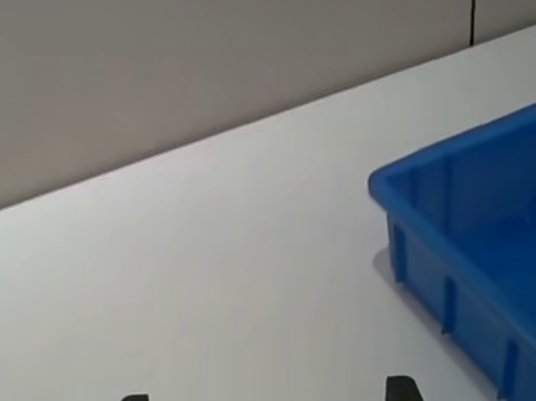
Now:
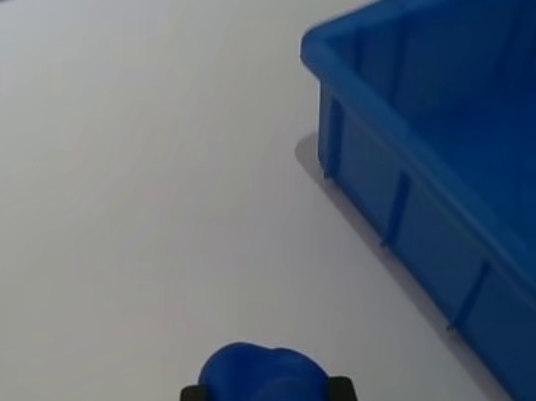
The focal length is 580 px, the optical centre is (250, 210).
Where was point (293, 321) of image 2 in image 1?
[372, 394]
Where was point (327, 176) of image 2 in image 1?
[398, 281]
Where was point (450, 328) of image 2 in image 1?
[500, 398]
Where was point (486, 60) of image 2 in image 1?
[527, 185]
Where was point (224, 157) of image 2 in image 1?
[316, 269]
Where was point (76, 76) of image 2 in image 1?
[202, 212]
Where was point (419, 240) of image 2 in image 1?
[468, 327]
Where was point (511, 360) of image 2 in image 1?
out of view
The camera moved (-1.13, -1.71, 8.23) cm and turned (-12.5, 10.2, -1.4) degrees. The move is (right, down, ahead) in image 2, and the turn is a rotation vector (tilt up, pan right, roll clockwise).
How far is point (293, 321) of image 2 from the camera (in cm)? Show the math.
Match in image 1: (372, 394)
Lens distortion: small
Corrected for the turn = (372, 394) rotated by (12.5, -10.2, 1.4) degrees = (261, 261)
Shift in y = 261 − 321 = -60 px
Pixels from centre = 261 − 210 = 51 px
Depth = (focal length × move down − pixels from centre × move ahead) / shift = (580 × (-1.71) − 51 × 8.23) / (-60) = (-991.8 − 419.73) / (-60) = -1411.53 / (-60) = 23.5 cm
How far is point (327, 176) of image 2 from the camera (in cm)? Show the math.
Match in image 1: (398, 281)
Lens distortion: small
Corrected for the turn = (398, 281) rotated by (12.5, -10.2, 1.4) degrees = (291, 156)
Shift in x = 291 − 327 = -36 px
Pixels from centre = 291 − 250 = 41 px
Depth = (focal length × move right − pixels from centre × move ahead) / shift = (580 × (-1.13) − 41 × 8.23) / (-36) = (-655.4 − 337.43) / (-36) = -992.83 / (-36) = 27.6 cm
